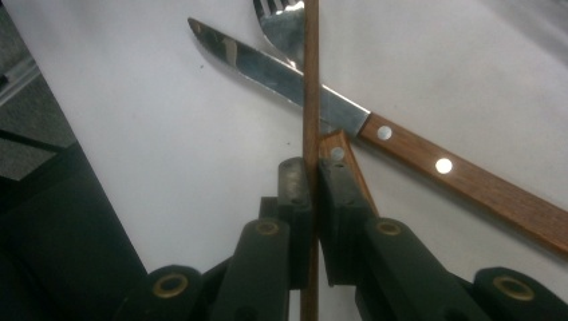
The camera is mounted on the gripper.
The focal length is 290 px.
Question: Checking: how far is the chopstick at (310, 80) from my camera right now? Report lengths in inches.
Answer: 4.5

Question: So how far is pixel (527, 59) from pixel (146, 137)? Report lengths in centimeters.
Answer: 19.0

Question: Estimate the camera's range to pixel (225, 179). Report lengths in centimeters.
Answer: 14.4

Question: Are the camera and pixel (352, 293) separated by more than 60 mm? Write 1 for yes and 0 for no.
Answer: 1

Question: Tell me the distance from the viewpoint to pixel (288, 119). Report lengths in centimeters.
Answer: 14.5

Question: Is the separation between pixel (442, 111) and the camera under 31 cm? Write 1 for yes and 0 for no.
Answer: 1

